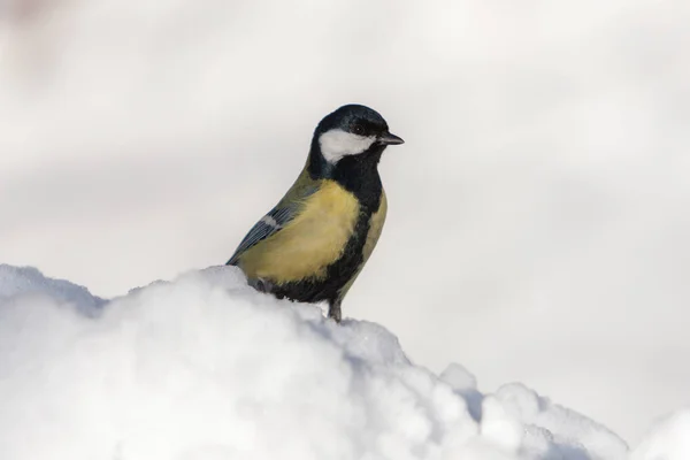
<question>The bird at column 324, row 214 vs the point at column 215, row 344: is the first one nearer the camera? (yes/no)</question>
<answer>No</answer>
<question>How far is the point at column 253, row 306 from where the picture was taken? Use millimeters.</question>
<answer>About 354 mm</answer>
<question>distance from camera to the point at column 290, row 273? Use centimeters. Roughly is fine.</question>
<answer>About 58 cm</answer>
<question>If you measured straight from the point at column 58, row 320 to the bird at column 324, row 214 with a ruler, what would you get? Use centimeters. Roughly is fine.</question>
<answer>About 24 cm</answer>
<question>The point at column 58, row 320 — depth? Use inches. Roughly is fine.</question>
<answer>About 14 in</answer>
